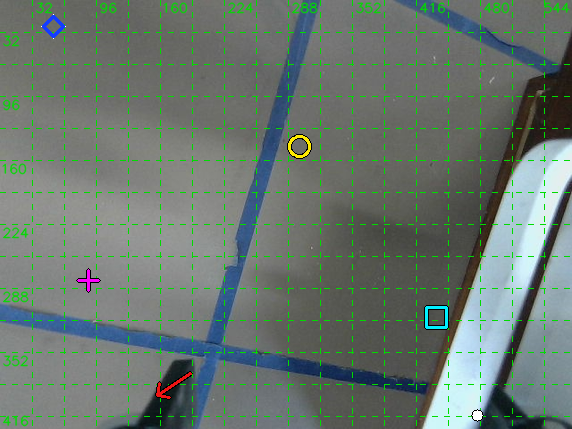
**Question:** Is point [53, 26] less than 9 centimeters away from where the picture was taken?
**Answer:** No.

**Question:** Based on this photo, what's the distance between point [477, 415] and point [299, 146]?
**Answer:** Around 17.2 centimeters.

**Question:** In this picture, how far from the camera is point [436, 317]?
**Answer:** Around 29.4 centimeters.

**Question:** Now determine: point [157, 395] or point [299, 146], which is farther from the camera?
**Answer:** Point [299, 146].

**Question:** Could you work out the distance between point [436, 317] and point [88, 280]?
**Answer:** Around 22.9 centimeters.

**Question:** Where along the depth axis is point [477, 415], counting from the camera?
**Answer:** Around 12.2 centimeters.

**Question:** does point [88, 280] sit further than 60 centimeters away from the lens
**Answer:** No.

